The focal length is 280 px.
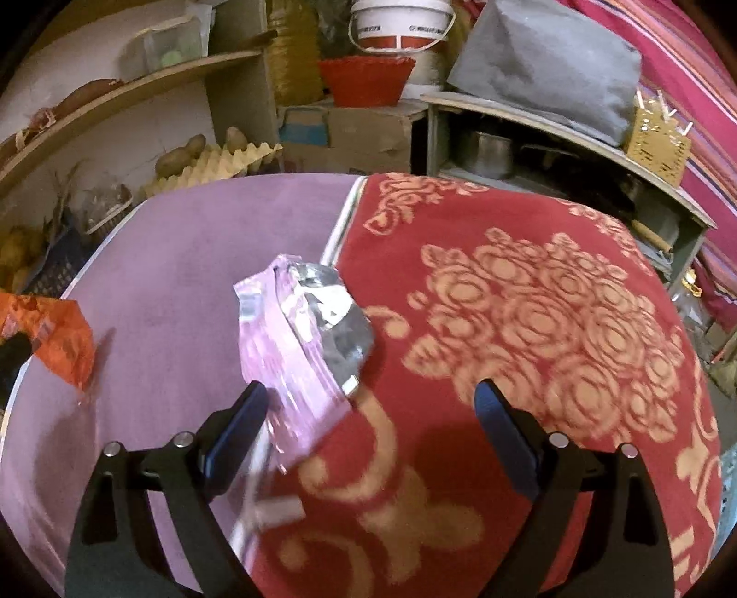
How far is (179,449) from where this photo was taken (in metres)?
0.062

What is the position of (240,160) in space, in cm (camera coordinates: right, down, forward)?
(-29.1, -31.9, 53.6)

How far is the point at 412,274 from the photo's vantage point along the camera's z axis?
0.188 meters

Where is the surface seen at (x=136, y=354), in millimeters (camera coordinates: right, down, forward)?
(-165, 38, 148)

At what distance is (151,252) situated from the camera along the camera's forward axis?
0.227 m

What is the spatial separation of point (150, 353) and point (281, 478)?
0.413 feet

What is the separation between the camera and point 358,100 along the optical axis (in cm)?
52.1

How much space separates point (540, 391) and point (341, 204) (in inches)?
8.45

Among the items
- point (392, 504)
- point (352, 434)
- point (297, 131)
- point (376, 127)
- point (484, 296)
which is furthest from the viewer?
point (297, 131)

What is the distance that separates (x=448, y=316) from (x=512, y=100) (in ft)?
2.267

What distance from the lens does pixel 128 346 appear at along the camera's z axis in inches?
5.99

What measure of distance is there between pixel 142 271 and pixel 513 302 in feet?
1.039

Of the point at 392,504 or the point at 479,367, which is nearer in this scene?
the point at 392,504

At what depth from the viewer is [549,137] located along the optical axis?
54.1 centimetres

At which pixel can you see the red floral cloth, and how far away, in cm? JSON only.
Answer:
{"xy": [530, 313], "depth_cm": 16.4}

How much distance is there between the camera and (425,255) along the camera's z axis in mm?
201

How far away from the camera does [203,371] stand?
0.466 ft

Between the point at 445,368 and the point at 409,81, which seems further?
the point at 409,81
